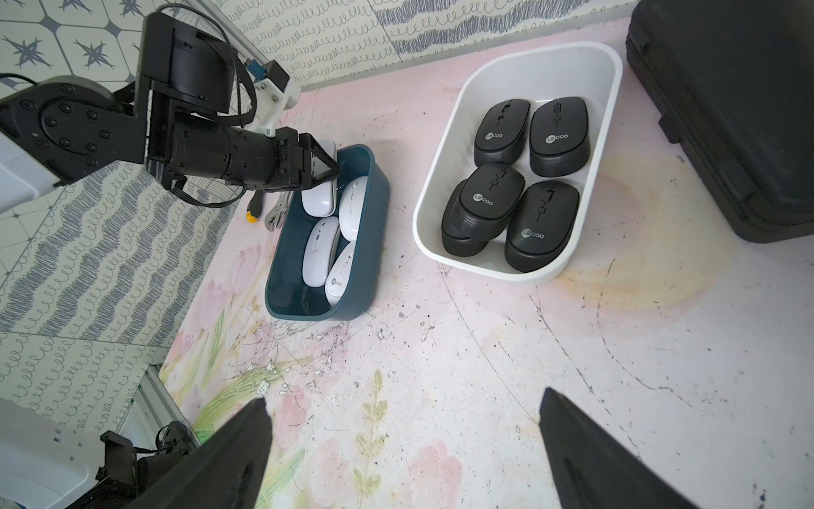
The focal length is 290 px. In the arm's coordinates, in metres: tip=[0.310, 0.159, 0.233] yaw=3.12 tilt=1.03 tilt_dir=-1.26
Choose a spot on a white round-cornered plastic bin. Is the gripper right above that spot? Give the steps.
White round-cornered plastic bin: at (578, 69)
Where the gripper would land: (516, 410)
Gap right in the picture ≈ 0.124 m
Gap up in the picture ≈ 0.304 m
Picture right, in the arm's axes = (cos(yaw), sin(yaw)) = (cos(3.12), sin(3.12)) = (-1.000, 0.022)
Picture up, in the arm's axes = (-sin(yaw), cos(yaw)) = (-0.022, -1.000)
Move = gap right · picture right + gap up · picture up = 0.124 · (-1.000, 0.022) + 0.304 · (-0.022, -1.000) = (-0.131, -0.301) m
Target = tip + move = (0.310, 0.159) + (-0.131, -0.301) = (0.179, -0.142) m
Distance to move = √((-0.131)² + (-0.301)²) = 0.328 m
Lined up (within 0.02 m)? 0.328 ≥ 0.02, so no
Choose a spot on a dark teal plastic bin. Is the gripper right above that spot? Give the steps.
Dark teal plastic bin: at (295, 301)
Where the gripper would land: (516, 410)
Gap right in the picture ≈ -0.296 m
Gap up in the picture ≈ 0.135 m
Picture right, in the arm's axes = (cos(yaw), sin(yaw)) = (cos(3.12), sin(3.12)) = (-1.000, 0.022)
Picture up, in the arm's axes = (-sin(yaw), cos(yaw)) = (-0.022, -1.000)
Move = gap right · picture right + gap up · picture up = -0.296 · (-1.000, 0.022) + 0.135 · (-0.022, -1.000) = (0.293, -0.142) m
Target = tip + move = (0.310, 0.159) + (0.293, -0.142) = (0.603, 0.017) m
Distance to move = √(0.293² + (-0.142)²) = 0.326 m
Lined up (within 0.02 m)? 0.326 ≥ 0.02, so no
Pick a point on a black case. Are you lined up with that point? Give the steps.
Black case: at (719, 57)
Where the gripper would land: (516, 410)
Gap right in the picture ≈ 0.202 m
Gap up in the picture ≈ 0.227 m
Picture right, in the arm's axes = (cos(yaw), sin(yaw)) = (cos(3.12), sin(3.12)) = (-1.000, 0.022)
Picture up, in the arm's axes = (-sin(yaw), cos(yaw)) = (-0.022, -1.000)
Move = gap right · picture right + gap up · picture up = 0.202 · (-1.000, 0.022) + 0.227 · (-0.022, -1.000) = (-0.207, -0.223) m
Target = tip + move = (0.310, 0.159) + (-0.207, -0.223) = (0.103, -0.064) m
Distance to move = √((-0.207)² + (-0.223)²) = 0.304 m
Lined up (within 0.02 m)? 0.304 ≥ 0.02, so no
